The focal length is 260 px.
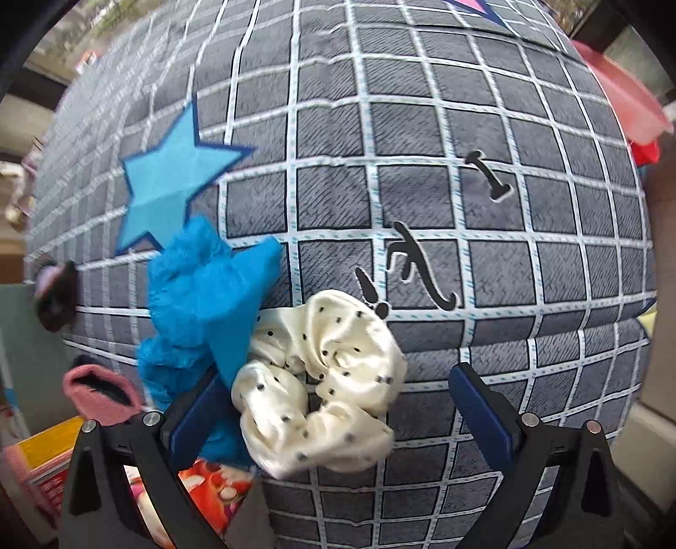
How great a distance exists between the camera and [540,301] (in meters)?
0.100

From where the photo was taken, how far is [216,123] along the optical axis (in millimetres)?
129

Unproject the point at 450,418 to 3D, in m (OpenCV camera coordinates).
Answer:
(0.056, 0.066, 0.112)

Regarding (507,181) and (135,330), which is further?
(135,330)

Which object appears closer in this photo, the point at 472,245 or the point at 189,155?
the point at 472,245

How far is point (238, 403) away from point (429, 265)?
9.9cm

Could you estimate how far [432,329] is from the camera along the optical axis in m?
0.111

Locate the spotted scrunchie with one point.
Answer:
(321,380)

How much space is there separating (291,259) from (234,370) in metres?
0.057

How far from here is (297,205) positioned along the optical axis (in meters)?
0.120

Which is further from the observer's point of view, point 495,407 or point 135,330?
point 135,330

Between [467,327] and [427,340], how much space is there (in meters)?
0.019

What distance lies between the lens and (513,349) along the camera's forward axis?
10.6 cm

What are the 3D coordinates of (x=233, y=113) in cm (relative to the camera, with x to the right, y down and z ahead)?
(-6.7, -11.0, 12.7)

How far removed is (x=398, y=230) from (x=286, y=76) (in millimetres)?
121

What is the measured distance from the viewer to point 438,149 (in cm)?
10.7

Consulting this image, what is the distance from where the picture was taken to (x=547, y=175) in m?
0.095

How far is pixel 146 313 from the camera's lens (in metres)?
0.143
